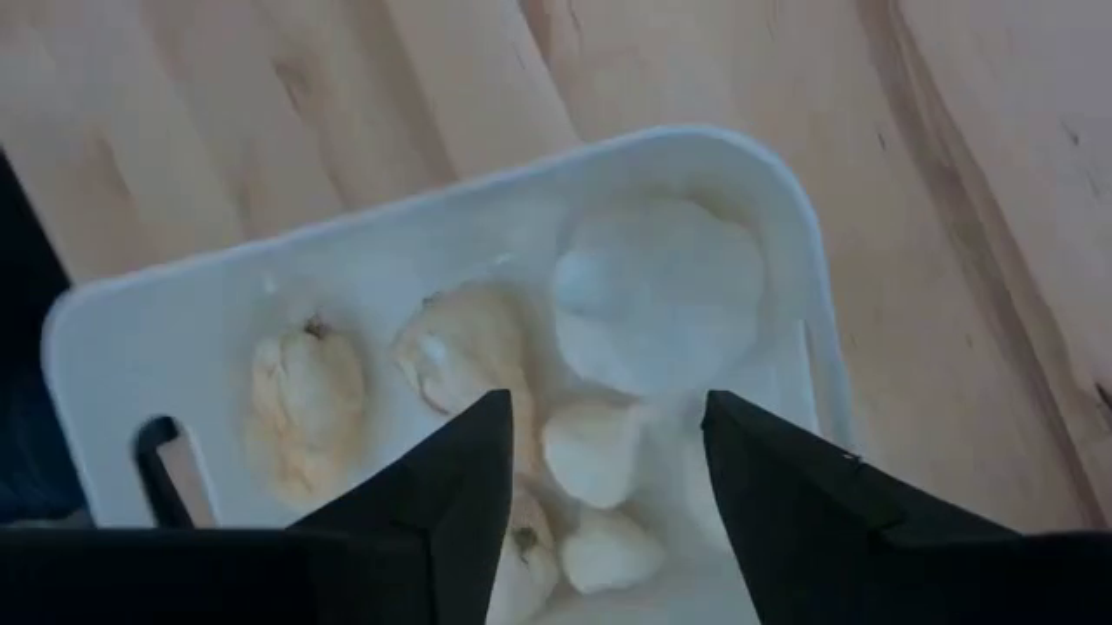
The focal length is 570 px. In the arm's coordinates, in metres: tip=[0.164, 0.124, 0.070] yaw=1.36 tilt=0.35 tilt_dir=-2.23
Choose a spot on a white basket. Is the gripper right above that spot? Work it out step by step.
White basket: at (157, 330)
Spot straight below the gripper: (671, 325)
Offset right in the image ≈ -0.147 m
Offset up in the image ≈ 0.000 m
Image right, in the arm's axes = (cos(yaw), sin(yaw)) = (cos(1.36), sin(1.36)) = (0.209, 0.978)
Image up, in the arm's axes = (-sin(yaw), cos(yaw)) = (-0.978, 0.209)
Move = offset right * image right + offset up * image up = -0.147 * (0.209, 0.978) + 0.000 * (-0.978, 0.209) = (-0.031, -0.144) m
Target = tip + move = (0.164, 0.124) + (-0.031, -0.144) = (0.133, -0.020) m
Distance to move = sqrt((-0.031)^2 + (-0.144)^2) = 0.147 m
Lined up (within 0.02 m)? 0.147 >= 0.02, so no
